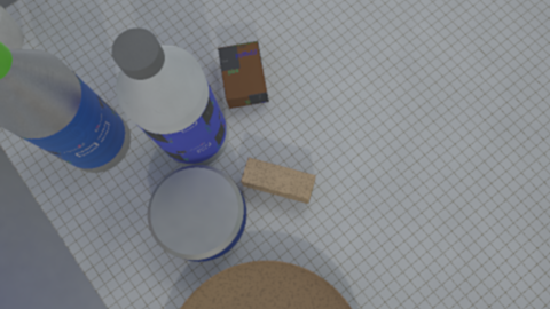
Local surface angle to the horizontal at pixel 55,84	60°
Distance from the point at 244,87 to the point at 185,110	11.9 cm
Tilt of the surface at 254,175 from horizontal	0°
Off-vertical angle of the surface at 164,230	90°
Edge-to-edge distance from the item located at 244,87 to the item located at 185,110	1.0 cm
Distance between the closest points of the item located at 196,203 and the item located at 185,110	0.6 cm
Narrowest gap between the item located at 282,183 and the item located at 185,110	2.9 cm
